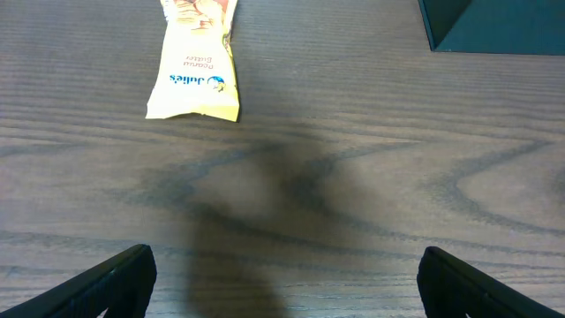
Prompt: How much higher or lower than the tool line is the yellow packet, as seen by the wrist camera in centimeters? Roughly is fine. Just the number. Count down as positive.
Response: -3

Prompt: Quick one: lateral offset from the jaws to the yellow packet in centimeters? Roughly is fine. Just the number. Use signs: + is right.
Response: -6

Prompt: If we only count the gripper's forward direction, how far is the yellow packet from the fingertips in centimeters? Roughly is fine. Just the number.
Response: 14

